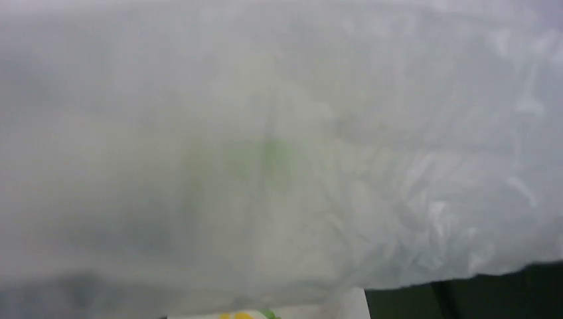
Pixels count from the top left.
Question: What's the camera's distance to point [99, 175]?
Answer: 19.1 centimetres

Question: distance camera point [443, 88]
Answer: 26.0 centimetres

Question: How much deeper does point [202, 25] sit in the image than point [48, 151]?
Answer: 5.3 centimetres

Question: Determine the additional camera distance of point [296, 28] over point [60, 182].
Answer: 7.0 centimetres

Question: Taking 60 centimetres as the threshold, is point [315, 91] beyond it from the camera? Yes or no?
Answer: no

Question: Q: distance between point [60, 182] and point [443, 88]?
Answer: 31.0 centimetres

